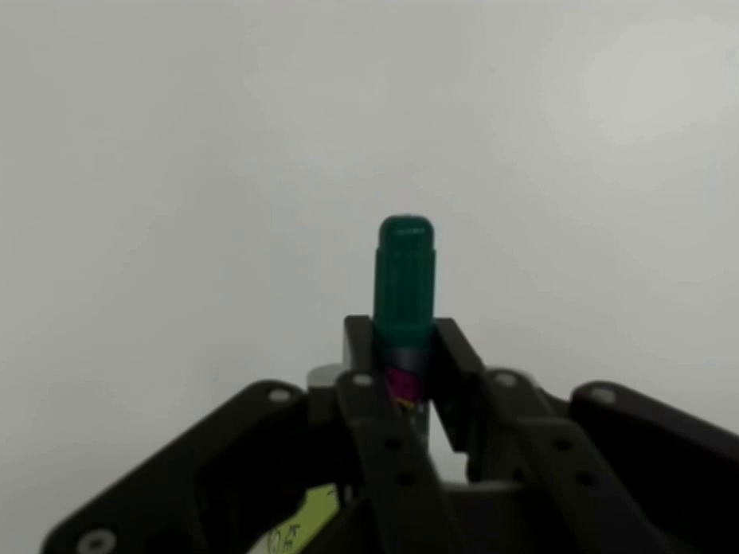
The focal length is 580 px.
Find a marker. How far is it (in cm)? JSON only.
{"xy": [407, 255], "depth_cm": 15.6}
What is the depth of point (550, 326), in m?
0.318
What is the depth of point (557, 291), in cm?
31.9
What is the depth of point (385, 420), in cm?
10.7
